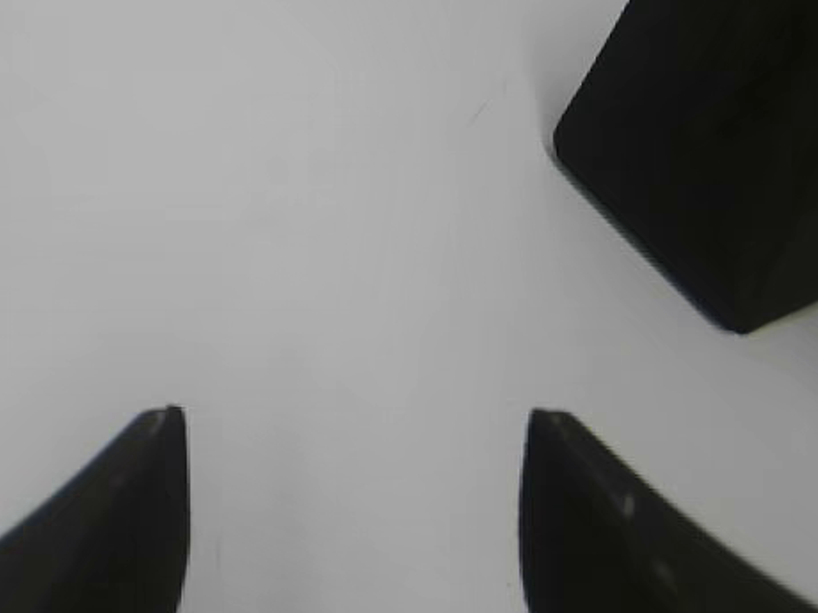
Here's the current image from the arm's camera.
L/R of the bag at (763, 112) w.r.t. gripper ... right
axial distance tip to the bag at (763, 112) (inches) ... 10.7
